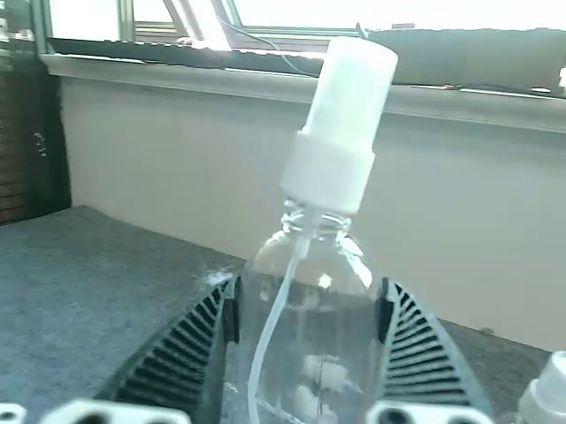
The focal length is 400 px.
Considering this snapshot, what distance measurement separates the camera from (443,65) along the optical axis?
392mm

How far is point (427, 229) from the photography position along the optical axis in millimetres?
475

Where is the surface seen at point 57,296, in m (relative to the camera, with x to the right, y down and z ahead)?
(-0.279, 0.099, 0.475)

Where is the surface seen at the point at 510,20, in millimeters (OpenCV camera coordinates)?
(215, -190, 394)

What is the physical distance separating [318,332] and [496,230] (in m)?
0.39

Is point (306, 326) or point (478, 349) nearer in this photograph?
point (306, 326)

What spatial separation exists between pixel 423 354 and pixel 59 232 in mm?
690

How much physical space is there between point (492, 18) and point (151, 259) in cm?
52.0

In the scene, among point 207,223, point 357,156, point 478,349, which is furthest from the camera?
point 207,223

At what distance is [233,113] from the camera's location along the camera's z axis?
0.56 meters

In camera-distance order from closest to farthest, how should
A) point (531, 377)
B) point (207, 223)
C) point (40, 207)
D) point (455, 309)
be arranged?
point (531, 377)
point (455, 309)
point (207, 223)
point (40, 207)

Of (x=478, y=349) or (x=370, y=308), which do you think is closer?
(x=370, y=308)

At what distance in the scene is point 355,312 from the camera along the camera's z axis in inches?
4.71

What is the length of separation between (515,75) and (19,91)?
719 mm

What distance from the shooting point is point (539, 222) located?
1.378ft

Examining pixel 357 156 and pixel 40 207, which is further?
pixel 40 207

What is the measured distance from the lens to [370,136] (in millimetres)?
110

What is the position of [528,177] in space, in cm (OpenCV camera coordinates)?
(24.4, -3.6, 41.5)

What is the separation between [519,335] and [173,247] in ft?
1.59

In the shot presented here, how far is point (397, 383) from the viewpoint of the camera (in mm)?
89

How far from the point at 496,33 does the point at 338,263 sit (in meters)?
0.34

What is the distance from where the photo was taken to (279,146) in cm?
54.0

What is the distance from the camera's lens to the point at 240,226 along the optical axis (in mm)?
602
